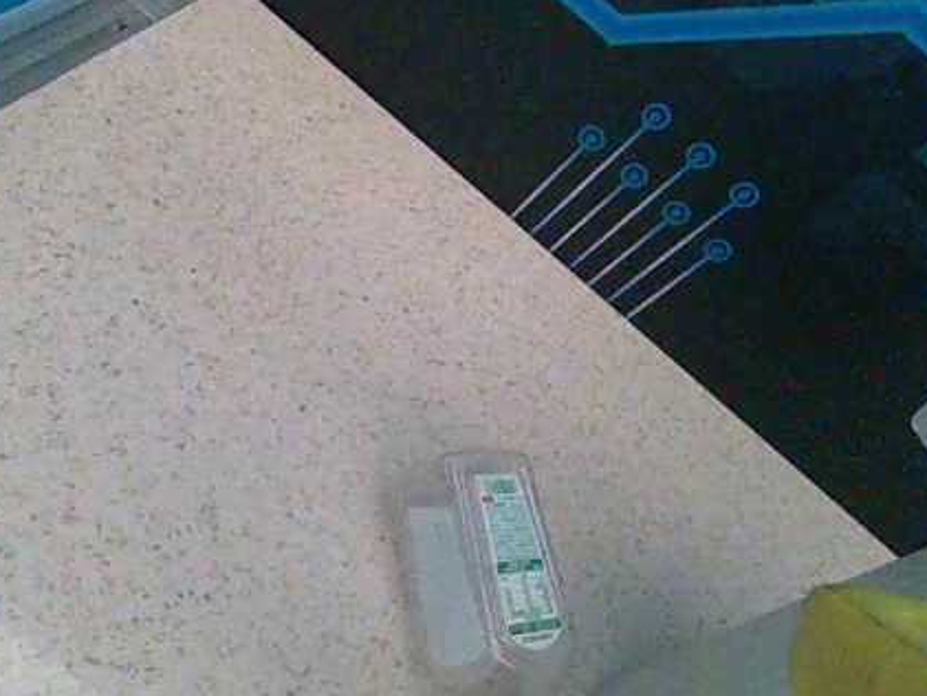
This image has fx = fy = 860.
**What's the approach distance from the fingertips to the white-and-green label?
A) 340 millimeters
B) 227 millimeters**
B

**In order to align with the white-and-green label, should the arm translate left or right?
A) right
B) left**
A

